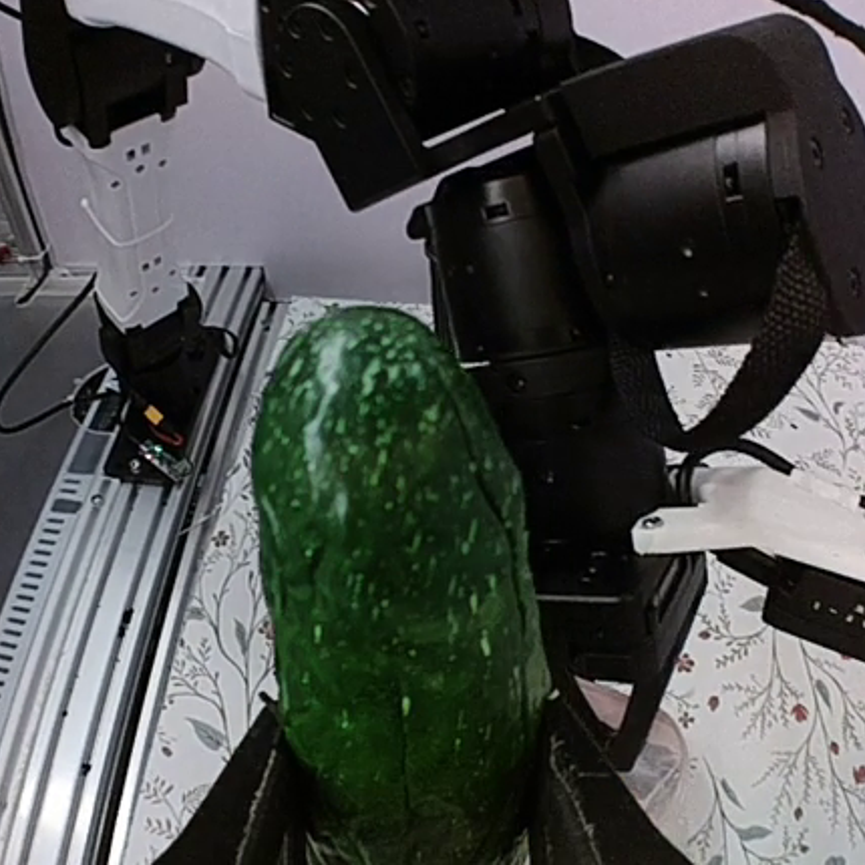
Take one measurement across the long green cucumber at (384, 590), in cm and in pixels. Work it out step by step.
True span ≈ 3.1 cm
Opposite edges: (271, 606), (528, 572)
Span in the image = √((528 - 271)² + (606 - 572)²) = 259 px
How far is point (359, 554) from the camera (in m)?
0.069
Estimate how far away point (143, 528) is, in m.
0.539
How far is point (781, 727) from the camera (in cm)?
41.2
